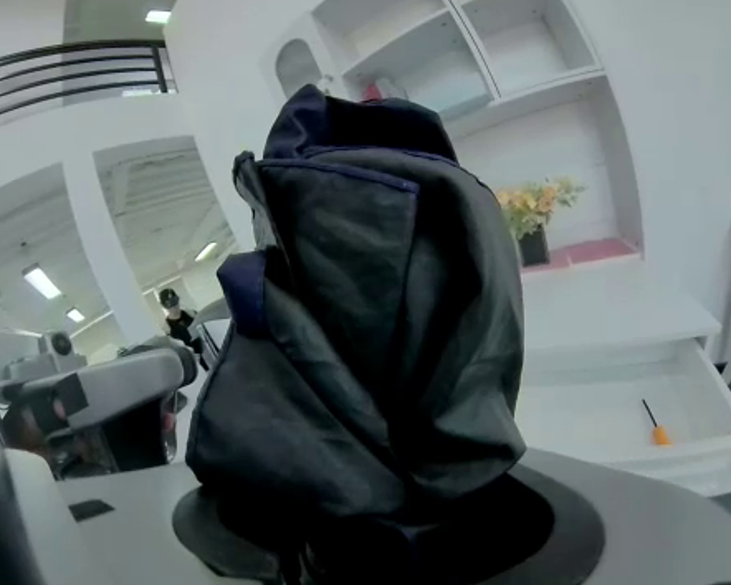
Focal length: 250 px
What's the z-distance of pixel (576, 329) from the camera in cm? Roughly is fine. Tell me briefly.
Pixel (576, 329) sits about 38 cm away.
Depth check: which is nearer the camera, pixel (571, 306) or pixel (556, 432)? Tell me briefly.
Pixel (556, 432).
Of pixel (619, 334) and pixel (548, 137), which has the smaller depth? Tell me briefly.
Pixel (619, 334), it seems.
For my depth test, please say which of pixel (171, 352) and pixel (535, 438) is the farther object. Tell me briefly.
It would be pixel (535, 438).
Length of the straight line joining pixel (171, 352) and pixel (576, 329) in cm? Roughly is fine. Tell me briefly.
Just about 58 cm.
